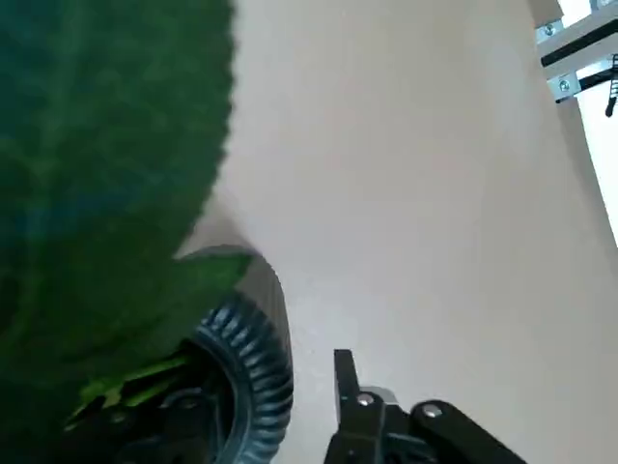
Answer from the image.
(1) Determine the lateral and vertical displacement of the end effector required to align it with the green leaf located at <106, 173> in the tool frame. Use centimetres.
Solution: 13.2 left, 8.4 up
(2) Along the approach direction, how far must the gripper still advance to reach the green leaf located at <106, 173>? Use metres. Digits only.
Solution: 0.110
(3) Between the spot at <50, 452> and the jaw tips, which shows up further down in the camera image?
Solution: the spot at <50, 452>
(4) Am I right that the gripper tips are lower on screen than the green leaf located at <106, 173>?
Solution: yes
